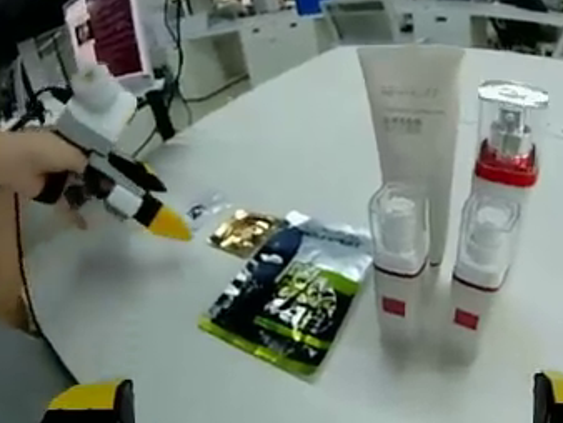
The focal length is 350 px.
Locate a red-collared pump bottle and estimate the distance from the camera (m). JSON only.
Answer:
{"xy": [493, 225], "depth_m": 0.143}

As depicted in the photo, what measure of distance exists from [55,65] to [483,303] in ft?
19.139

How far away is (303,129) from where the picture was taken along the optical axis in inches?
22.98

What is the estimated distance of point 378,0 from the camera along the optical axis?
1.727m

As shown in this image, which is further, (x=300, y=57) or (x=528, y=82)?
(x=300, y=57)

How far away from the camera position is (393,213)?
0.165 m

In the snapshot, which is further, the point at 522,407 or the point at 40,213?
the point at 40,213

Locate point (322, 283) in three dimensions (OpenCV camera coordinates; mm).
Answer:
(34, 62, 295)

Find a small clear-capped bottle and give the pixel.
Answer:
(398, 262)

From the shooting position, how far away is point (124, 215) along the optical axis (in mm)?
342

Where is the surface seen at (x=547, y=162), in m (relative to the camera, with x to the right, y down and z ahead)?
(0.339, -0.069, 0.359)

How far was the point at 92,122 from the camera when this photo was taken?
29.6cm

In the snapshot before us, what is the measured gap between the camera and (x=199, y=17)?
3.363 m

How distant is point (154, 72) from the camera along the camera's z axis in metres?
0.600

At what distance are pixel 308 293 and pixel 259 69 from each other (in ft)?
9.766

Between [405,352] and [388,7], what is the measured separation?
2022 mm

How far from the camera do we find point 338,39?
203.0 centimetres

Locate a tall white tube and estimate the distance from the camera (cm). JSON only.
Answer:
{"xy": [412, 134], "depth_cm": 19.4}

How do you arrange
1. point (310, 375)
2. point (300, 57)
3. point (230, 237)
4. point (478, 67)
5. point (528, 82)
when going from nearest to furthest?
point (310, 375)
point (230, 237)
point (528, 82)
point (478, 67)
point (300, 57)

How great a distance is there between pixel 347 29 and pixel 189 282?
6.766 ft
